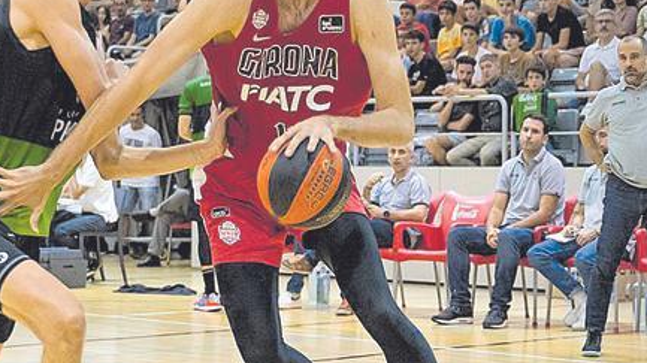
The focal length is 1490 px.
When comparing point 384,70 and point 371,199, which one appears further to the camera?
point 371,199

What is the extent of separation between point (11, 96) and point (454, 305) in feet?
23.5

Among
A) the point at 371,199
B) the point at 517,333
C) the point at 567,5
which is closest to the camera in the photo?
the point at 517,333

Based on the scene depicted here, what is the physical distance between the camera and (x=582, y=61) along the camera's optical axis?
1409cm

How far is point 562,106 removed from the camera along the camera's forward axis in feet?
45.2

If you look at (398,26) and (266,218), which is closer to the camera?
(266,218)

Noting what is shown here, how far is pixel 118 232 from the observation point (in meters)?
14.6

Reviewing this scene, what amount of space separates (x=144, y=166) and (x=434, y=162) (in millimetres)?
10206

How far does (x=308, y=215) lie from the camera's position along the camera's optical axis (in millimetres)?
3962

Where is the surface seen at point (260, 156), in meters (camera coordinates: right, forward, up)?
(-0.19, 4.46, 0.08)

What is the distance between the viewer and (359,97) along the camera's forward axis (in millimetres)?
4417

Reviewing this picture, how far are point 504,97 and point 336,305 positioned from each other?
2.59 metres

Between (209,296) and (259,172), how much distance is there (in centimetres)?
772

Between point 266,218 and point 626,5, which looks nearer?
point 266,218

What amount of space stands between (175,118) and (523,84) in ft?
14.0

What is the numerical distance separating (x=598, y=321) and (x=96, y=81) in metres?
5.57

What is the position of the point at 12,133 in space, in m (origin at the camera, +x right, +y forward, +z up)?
(-0.86, 4.08, 0.13)

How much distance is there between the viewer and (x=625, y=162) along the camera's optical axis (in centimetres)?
876

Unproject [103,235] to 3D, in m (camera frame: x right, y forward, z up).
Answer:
(-2.13, 14.40, -0.52)

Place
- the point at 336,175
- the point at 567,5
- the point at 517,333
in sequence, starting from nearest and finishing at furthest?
the point at 336,175
the point at 517,333
the point at 567,5

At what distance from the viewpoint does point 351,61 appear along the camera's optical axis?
4351 mm

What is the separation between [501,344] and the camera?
9.59m

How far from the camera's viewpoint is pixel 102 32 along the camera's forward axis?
1856 centimetres
